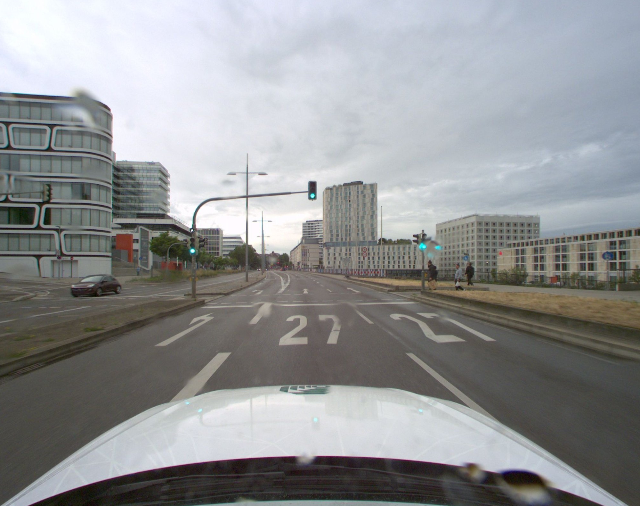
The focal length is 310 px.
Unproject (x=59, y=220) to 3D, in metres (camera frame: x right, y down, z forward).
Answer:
(-35.59, -4.34, 40.36)

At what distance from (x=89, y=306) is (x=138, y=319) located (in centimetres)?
804

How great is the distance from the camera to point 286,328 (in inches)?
313

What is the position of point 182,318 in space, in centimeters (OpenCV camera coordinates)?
(-454, 213, 987)

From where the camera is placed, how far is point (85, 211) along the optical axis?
135 ft

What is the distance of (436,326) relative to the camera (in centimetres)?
794

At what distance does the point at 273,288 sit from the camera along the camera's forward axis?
24.5 meters

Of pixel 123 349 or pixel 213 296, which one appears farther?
pixel 213 296

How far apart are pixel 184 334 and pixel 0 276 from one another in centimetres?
4187

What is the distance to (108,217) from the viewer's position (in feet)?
144

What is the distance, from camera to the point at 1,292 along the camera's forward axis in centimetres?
2092

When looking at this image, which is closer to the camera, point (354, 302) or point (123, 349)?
point (123, 349)

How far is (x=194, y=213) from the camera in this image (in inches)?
645

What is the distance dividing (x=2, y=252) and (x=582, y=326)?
57.4 meters

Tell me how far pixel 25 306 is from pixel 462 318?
19538mm

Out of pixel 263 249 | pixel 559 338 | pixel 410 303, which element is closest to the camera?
pixel 559 338

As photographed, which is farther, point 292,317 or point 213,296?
point 213,296

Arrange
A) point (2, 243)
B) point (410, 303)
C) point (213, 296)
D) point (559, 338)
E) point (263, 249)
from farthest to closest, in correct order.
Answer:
point (263, 249), point (2, 243), point (213, 296), point (410, 303), point (559, 338)

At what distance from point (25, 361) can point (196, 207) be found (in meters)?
12.5

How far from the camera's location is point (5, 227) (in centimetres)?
3898

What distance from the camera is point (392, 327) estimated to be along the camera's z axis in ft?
25.6

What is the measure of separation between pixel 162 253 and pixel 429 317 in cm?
4093

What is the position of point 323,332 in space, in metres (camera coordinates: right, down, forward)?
(0.06, 1.85, 7.24)
